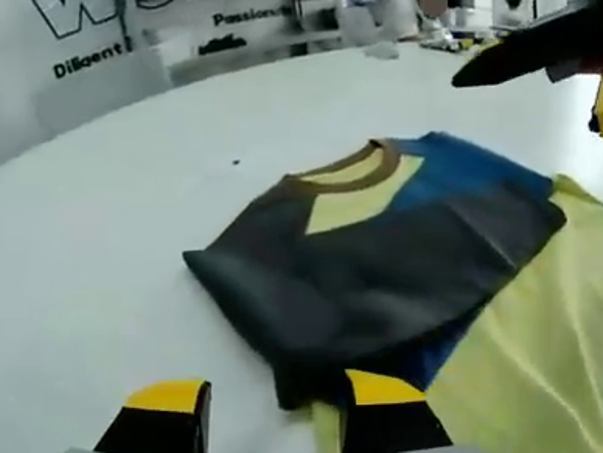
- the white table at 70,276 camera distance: 10.0 in
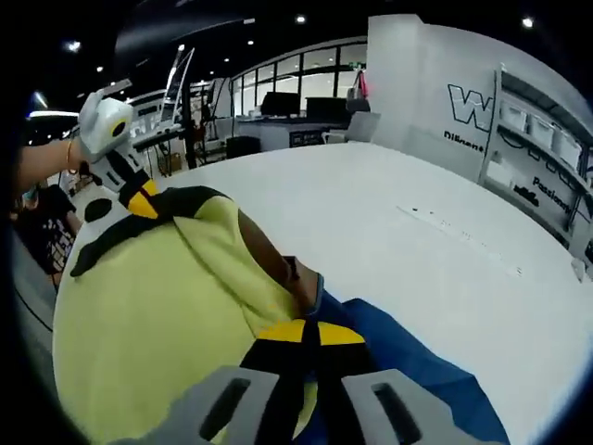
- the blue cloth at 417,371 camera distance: 3.5 in
